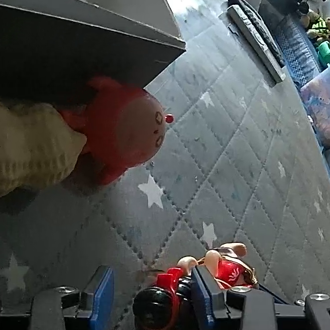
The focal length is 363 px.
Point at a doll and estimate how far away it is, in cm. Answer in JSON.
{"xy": [174, 303], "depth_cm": 15.2}
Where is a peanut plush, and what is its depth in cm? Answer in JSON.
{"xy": [3, 147], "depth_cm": 13.7}
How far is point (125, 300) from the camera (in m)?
0.20
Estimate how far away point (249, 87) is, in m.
0.47
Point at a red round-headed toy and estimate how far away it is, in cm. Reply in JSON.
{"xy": [125, 132], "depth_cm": 19.2}
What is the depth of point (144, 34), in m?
0.18
